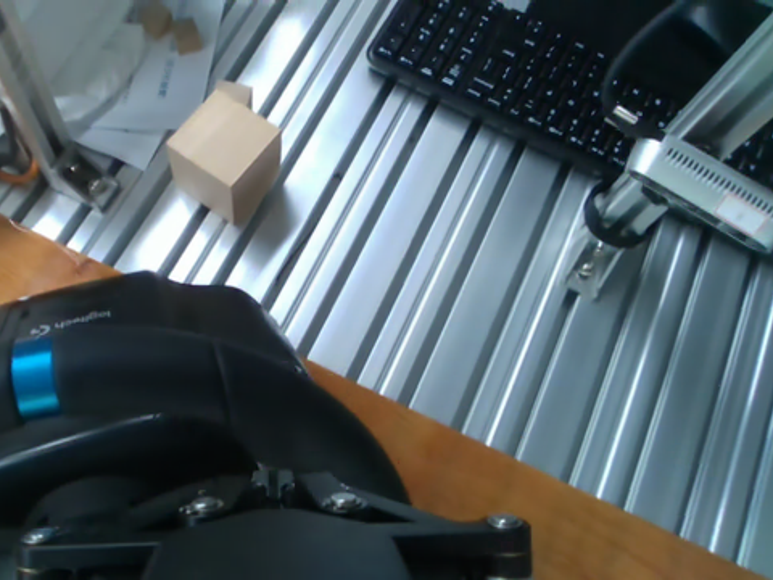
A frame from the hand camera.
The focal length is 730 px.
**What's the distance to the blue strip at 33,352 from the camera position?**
About 24.0 cm from the camera.

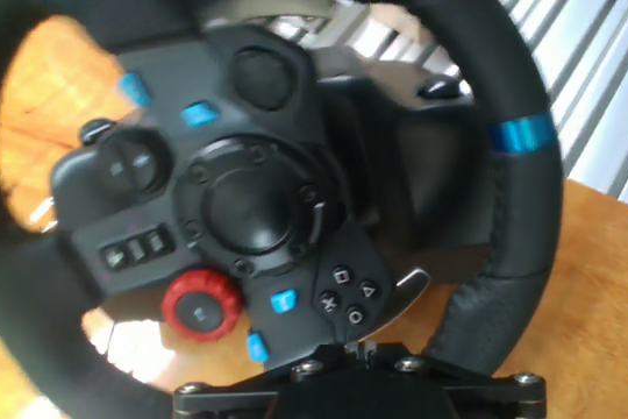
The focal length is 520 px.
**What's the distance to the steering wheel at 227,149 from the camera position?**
About 23.2 cm from the camera.

